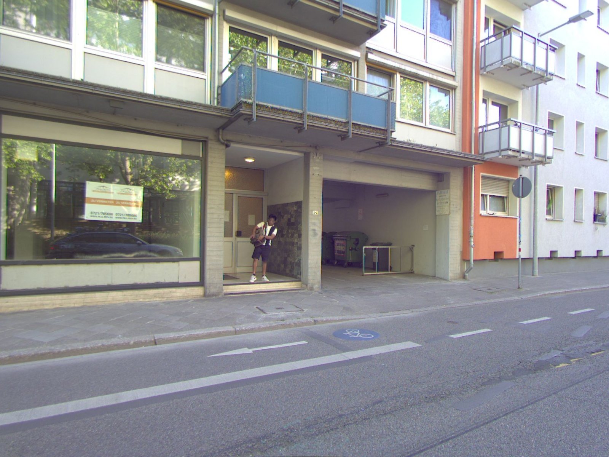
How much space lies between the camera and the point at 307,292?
29.0 feet

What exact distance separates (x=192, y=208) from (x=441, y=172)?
8032 mm

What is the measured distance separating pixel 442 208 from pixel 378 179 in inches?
100

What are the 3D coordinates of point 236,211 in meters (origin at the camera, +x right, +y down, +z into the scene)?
(-2.00, -0.48, 11.04)

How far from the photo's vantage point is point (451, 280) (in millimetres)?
11417

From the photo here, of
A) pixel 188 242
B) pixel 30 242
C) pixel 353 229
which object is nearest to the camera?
pixel 188 242

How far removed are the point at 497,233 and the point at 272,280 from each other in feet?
28.0

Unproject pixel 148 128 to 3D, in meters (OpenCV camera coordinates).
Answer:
(-3.16, -1.94, 7.62)

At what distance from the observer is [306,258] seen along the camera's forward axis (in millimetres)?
9461

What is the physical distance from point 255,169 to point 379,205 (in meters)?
5.65

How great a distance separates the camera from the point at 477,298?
915 cm

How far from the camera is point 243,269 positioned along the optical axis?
11183mm

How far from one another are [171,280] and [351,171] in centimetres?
573

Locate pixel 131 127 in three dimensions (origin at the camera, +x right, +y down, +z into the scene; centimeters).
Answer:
(-343, -192, 748)

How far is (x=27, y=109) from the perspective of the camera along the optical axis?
670 centimetres

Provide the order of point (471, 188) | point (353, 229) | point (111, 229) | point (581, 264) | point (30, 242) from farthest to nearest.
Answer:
1. point (111, 229)
2. point (581, 264)
3. point (353, 229)
4. point (471, 188)
5. point (30, 242)

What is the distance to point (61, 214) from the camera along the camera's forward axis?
18.7 meters

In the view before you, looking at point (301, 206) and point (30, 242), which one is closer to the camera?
point (301, 206)

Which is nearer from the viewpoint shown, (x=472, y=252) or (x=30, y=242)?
(x=30, y=242)

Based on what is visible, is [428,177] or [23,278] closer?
[23,278]

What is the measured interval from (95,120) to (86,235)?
14059 millimetres

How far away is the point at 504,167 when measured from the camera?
1336cm

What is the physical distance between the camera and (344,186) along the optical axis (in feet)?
53.7
